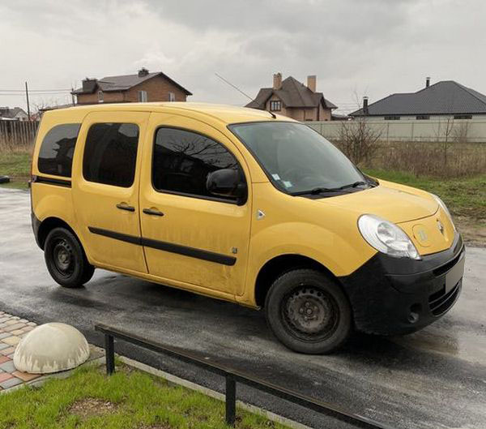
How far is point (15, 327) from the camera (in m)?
4.48
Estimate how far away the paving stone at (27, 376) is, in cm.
348.8
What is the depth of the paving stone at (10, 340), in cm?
414.5
